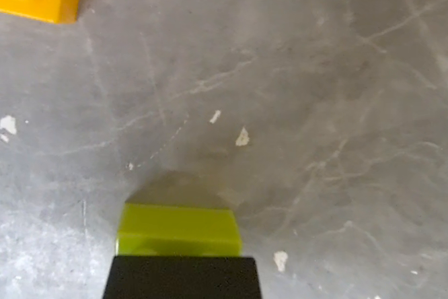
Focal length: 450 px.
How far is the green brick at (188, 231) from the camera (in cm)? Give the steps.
Physical size: about 3.1 cm
Opposite edges: (118, 229), (238, 233)
Apparent size = sqrt((238 - 118)^2 + (233 - 229)^2) = 120 px
Distance = focal length * physical size / apparent size = 450 * 3.1 / 120 = 11.6 cm
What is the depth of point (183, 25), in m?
0.122
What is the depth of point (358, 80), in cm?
12.6
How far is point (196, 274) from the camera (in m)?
0.092
